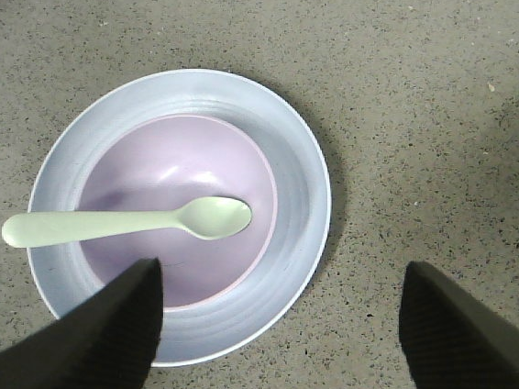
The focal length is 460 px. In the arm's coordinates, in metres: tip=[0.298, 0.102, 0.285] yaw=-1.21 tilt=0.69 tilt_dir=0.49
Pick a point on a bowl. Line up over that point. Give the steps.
Bowl: pixel (206, 325)
Going straight down, the gripper lands at: (311, 313)
Gap right in the image ≈ -0.072 m
Gap up in the image ≈ -0.008 m
Image right, in the arm's axes = (cos(yaw), sin(yaw)) = (cos(-1.21), sin(-1.21)) = (0.353, -0.936)
Image up, in the arm's axes = (-sin(yaw), cos(yaw)) = (0.936, 0.353)
Move = gap right · image right + gap up · image up = -0.072 · (0.353, -0.936) + (-0.008) · (0.936, 0.353) = (-0.033, 0.065) m
Target = tip + move = (0.298, 0.102) + (-0.033, 0.065) = (0.265, 0.167) m
Length of the move = √((-0.033)² + 0.065²) = 0.073 m
Already lined up (within 0.02 m)? 0.073 ≥ 0.02, so no
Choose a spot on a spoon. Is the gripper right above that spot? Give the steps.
Spoon: pixel (213, 217)
Going straight down, the gripper lands at: (311, 313)
Gap right in the image ≈ -0.071 m
Gap up in the image ≈ 0.066 m
Image right, in the arm's axes = (cos(yaw), sin(yaw)) = (cos(-1.21), sin(-1.21)) = (0.353, -0.936)
Image up, in the arm's axes = (-sin(yaw), cos(yaw)) = (0.936, 0.353)
Move = gap right · image right + gap up · image up = -0.071 · (0.353, -0.936) + 0.066 · (0.936, 0.353) = (0.037, 0.090) m
Target = tip + move = (0.298, 0.102) + (0.037, 0.090) = (0.335, 0.192) m
Length of the move = √(0.037² + 0.090²) = 0.097 m
Lined up (within 0.02 m)? 0.097 ≥ 0.02, so no
